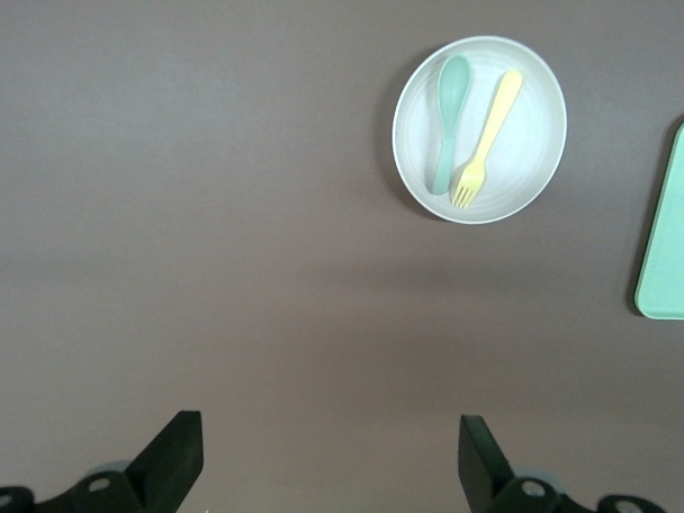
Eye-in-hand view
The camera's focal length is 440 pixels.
- the fork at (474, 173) side relative to gripper (left/right): Right
- the grey-green spoon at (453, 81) side relative to gripper (left/right): Right
- the fork vertical offset from gripper line, end-effector frame: 14.9cm up
